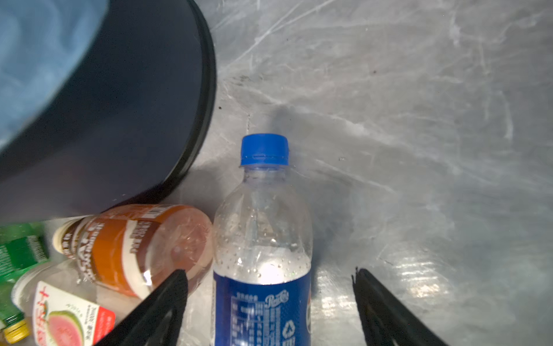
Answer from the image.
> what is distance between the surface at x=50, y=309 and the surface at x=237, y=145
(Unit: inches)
7.5 inches
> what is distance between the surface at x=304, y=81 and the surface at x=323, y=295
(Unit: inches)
5.7 inches
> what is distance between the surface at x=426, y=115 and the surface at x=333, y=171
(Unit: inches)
2.6 inches
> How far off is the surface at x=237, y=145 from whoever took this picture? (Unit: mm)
162 millimetres
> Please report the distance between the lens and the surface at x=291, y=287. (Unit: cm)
9.8 centimetres
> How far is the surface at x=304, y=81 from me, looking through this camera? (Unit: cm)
14.8 centimetres
